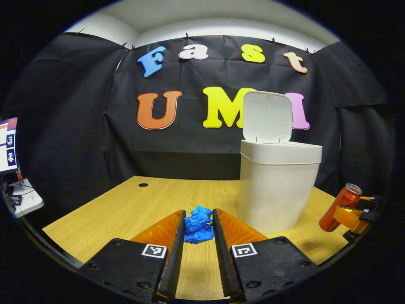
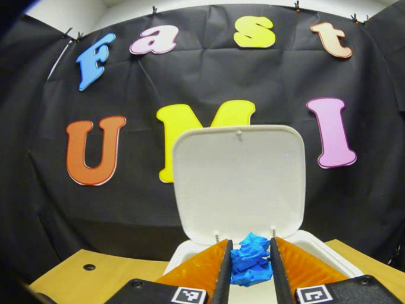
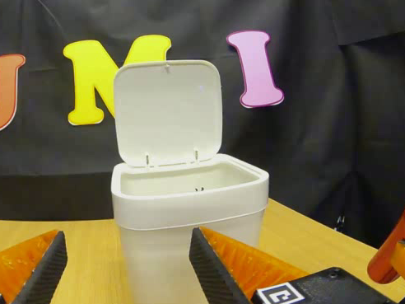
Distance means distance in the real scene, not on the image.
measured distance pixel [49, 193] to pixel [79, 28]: 586 mm
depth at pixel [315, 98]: 872 mm
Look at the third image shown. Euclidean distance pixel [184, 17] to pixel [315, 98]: 555 mm
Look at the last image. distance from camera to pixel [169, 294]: 284 mm
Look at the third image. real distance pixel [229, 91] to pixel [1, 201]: 810 mm
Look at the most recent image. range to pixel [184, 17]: 774 mm
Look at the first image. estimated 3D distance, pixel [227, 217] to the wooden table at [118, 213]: 412 mm
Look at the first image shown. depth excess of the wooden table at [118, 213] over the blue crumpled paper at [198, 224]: 228 mm
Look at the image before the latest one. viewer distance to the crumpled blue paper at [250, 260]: 115 mm
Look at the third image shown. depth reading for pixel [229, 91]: 807 mm
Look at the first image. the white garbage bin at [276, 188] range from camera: 234 mm
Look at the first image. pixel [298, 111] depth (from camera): 667 mm
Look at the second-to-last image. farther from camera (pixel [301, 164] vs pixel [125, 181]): pixel [125, 181]
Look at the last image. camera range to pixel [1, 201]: 608 mm
